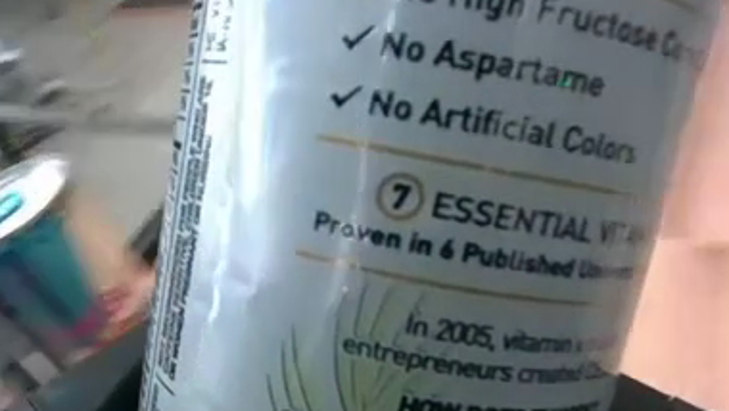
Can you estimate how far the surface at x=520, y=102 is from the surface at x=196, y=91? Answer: 3.3 centimeters.
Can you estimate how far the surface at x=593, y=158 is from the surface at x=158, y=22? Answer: 343.9 centimeters.
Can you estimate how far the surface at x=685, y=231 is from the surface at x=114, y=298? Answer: 31.0 centimeters.
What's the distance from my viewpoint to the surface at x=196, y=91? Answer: 6.5 centimeters.
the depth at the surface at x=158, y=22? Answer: 317.3 centimeters.
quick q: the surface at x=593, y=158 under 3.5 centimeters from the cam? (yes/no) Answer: No.
